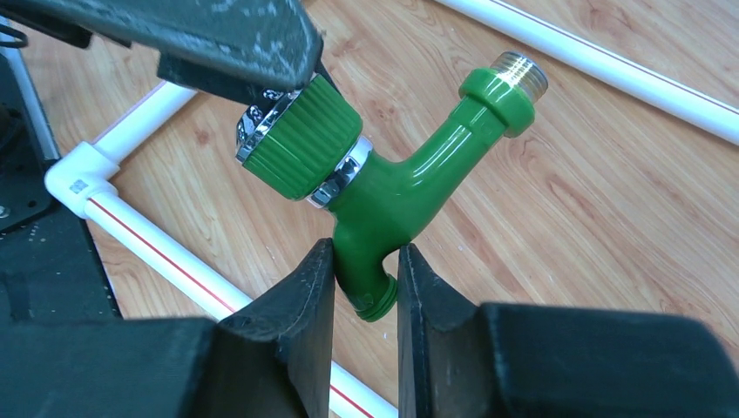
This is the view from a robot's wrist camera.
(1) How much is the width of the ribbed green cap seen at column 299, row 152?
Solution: ~2 centimetres
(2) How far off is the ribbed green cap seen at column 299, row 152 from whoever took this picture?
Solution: ~11 centimetres
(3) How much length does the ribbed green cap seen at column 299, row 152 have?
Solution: ~3 centimetres
